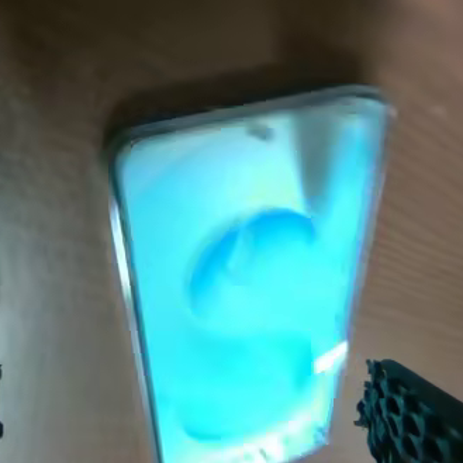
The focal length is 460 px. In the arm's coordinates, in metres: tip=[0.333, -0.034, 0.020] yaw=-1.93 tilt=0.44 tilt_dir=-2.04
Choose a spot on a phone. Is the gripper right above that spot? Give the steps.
Phone: pixel (246, 182)
Spot straight below the gripper: (134, 315)
Offset right in the image ≈ 0.027 m
Offset up in the image ≈ 0.033 m
Image right, in the arm's axes = (cos(yaw), sin(yaw)) = (cos(-1.93), sin(-1.93)) = (-0.352, -0.936)
Image up, in the arm's axes = (-sin(yaw), cos(yaw)) = (0.936, -0.352)
Move = offset right × image right + offset up × image up = 0.027 × (-0.352, -0.936) + 0.033 × (0.936, -0.352) = (0.021, -0.037) m
Target = tip + move = (0.333, -0.034) + (0.021, -0.037) = (0.354, -0.071) m
Distance to move = √(0.021² + (-0.037)²) = 0.043 m
Lined up (within 0.02 m)? 0.043 ≥ 0.02, so no
